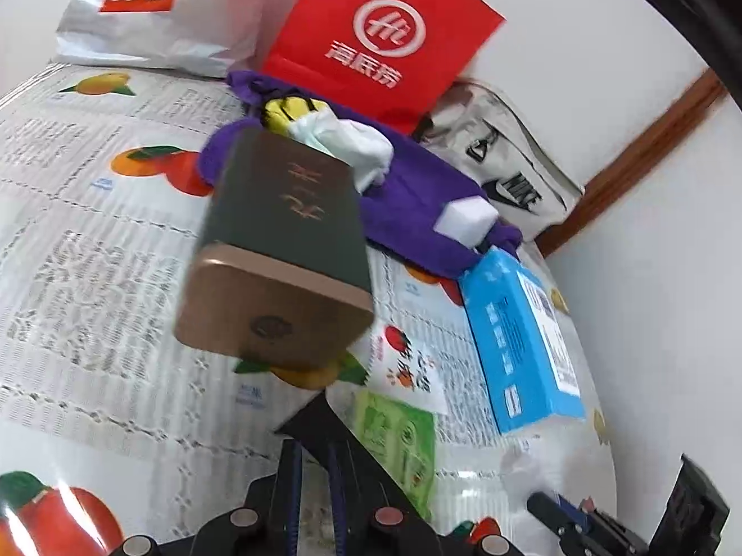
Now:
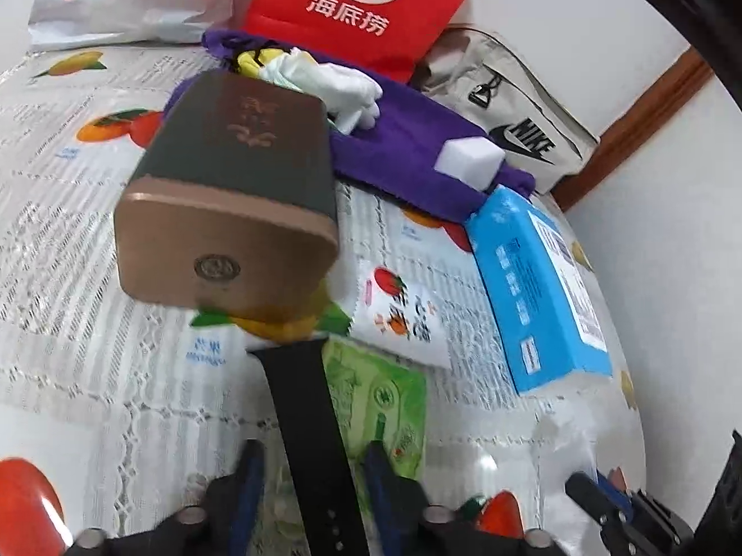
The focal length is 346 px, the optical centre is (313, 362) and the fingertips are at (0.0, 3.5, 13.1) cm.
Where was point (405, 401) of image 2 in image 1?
[421, 439]
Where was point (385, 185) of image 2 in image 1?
[395, 246]
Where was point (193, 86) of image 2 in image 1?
[239, 142]
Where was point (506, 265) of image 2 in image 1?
[495, 321]
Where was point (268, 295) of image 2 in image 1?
[309, 351]
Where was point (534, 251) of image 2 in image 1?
[521, 309]
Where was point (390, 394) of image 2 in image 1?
[411, 433]
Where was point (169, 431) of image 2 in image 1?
[219, 466]
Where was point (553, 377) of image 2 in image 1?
[532, 419]
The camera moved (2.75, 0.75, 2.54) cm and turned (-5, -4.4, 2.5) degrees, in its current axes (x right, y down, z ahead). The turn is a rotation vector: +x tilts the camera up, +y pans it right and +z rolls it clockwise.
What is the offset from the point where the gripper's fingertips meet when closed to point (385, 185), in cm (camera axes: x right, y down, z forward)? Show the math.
In image 1: (395, 246)
Lens distortion: too large to triangulate
Depth by eye ~ 21.7 cm
Right of the camera ~ 5.1 cm
Down from the camera ~ -12.6 cm
Offset = (right, down, depth) - fingertips = (5.1, -12.6, 21.7) - (0.0, 3.5, 13.1) = (5.1, -16.1, 8.6) cm
Between the fingers? no
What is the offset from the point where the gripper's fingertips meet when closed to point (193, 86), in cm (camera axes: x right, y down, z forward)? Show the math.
In image 1: (239, 142)
Lens distortion: too large to triangulate
Depth by eye ~ 12.2 cm
Right of the camera ~ -6.0 cm
Down from the camera ~ -13.7 cm
Offset = (right, down, depth) - fingertips = (-6.0, -13.7, 12.2) - (0.0, 3.5, 13.1) = (-6.0, -17.2, -0.9) cm
Between the fingers? no
